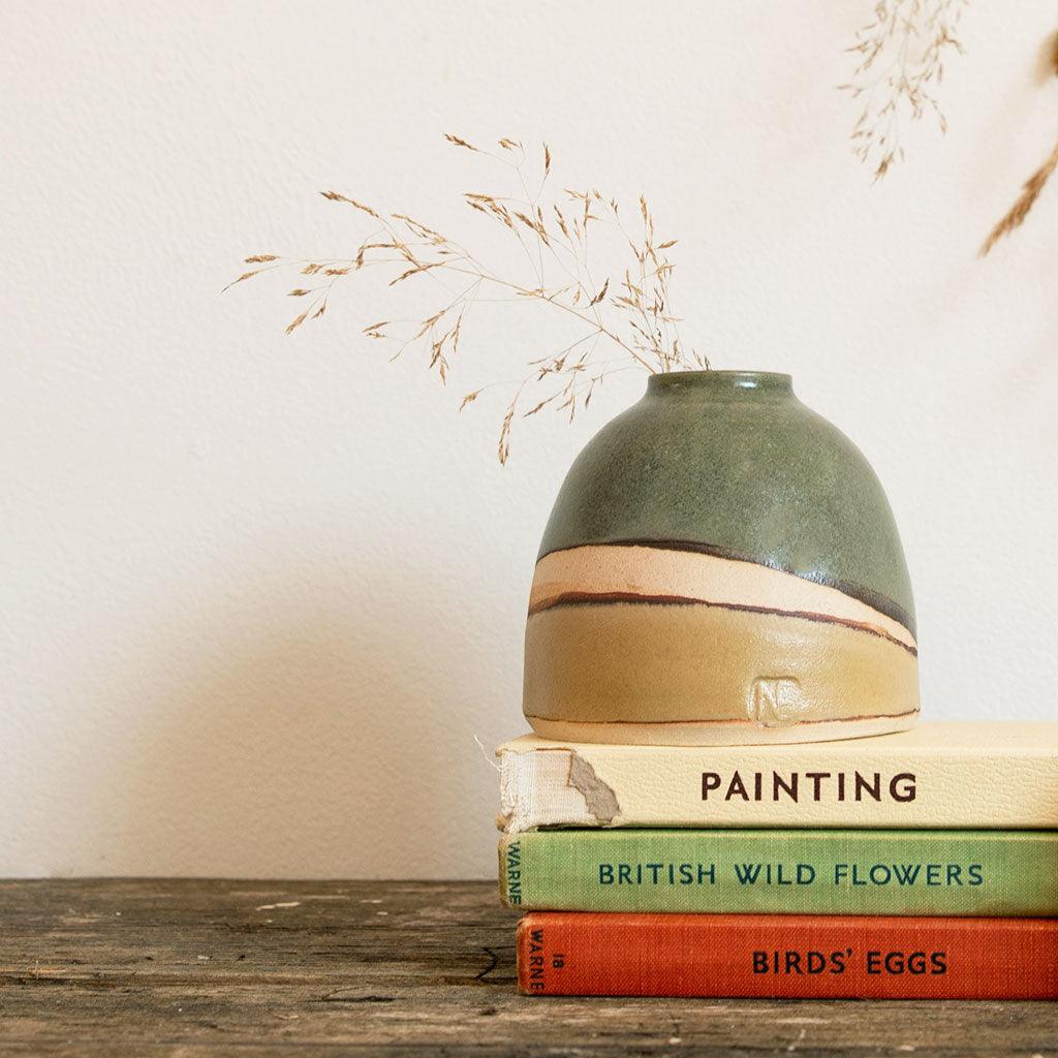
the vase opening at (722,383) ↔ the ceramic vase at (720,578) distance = 5.3 centimeters
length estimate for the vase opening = 3.5 centimeters
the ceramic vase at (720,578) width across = 8.6 centimeters
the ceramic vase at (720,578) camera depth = 43.1 centimeters
